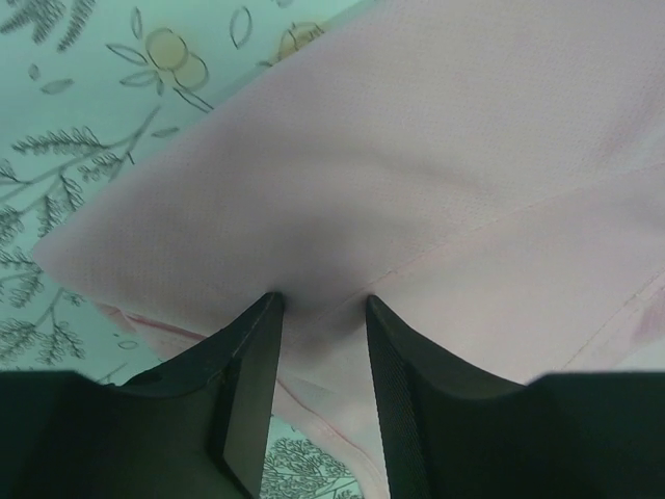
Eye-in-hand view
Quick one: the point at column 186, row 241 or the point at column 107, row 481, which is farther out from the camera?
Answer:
the point at column 186, row 241
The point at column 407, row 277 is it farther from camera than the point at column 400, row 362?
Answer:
yes
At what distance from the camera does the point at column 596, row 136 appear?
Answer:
5.1 inches
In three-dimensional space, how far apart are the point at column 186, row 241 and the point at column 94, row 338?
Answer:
2.3 inches
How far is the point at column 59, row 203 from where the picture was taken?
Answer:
5.1 inches
